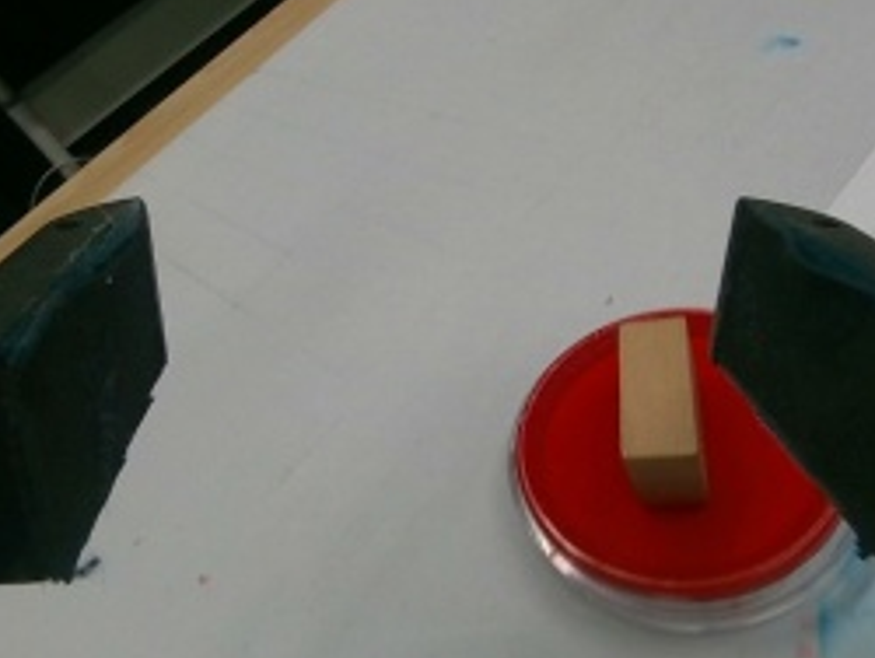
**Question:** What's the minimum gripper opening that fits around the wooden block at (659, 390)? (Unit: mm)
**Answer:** About 15 mm

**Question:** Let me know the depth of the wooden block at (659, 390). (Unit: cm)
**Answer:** About 16.3 cm

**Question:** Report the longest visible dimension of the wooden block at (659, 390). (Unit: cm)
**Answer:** About 4.0 cm

